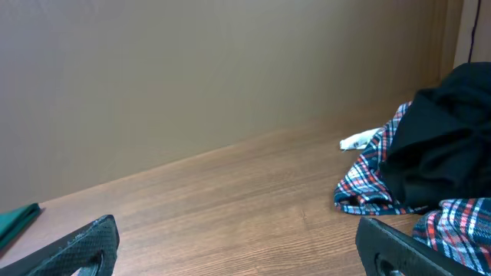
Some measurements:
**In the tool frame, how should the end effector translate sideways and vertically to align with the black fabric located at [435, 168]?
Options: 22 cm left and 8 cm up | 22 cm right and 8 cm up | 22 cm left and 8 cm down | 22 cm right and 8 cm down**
22 cm right and 8 cm down

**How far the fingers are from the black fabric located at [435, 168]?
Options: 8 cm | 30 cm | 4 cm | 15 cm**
30 cm

